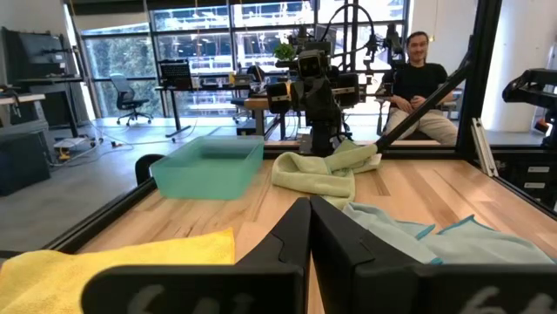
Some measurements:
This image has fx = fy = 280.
**Question:** Give the up/down error between the gripper's forward axis and the yellow towel at pixel (x=45, y=276), measured in the wrist camera view. (Unit: cm)
**Answer:** Down 19.0 cm

**Question:** Does the light blue towel at pixel (x=466, y=243) appear on the right-hand side relative to the gripper?
**Answer:** Yes

**Question:** In the wrist image, what vertical offset does the light blue towel at pixel (x=466, y=243) have from the end effector's pointing axis? (Unit: cm)
**Answer:** Down 17.9 cm

**Question:** What side-to-side motion aligns the claw with the yellow towel at pixel (x=45, y=276)? (Unit: cm)
**Answer:** Left 29.4 cm

**Question:** Tell me the along-axis distance from the gripper's tips to the yellow towel at pixel (x=45, y=276). (Unit: cm)
**Answer:** 17.1 cm

**Question:** The light blue towel at pixel (x=466, y=243): how far in front of the fingers, along the direction the hand points? (Unit: cm)
**Answer:** 22.1 cm

